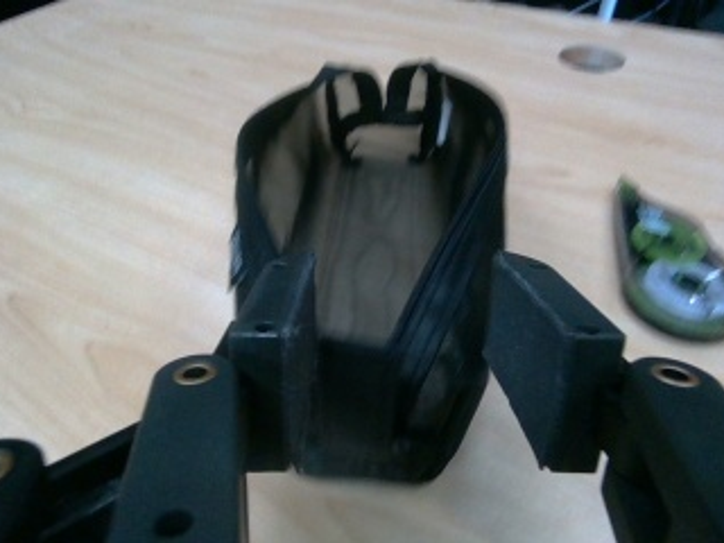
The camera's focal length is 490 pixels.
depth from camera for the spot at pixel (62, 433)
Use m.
Roughly 0.186 m from the viewpoint.

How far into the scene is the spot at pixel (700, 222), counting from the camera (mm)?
255 mm, roughly.

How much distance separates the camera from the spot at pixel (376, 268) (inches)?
Somewhere near 9.4 in.

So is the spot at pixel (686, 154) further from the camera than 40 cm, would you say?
no

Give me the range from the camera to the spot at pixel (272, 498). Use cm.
I'd estimate 16.8 cm.

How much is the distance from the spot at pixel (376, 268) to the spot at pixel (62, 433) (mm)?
That's roughly 148 mm.

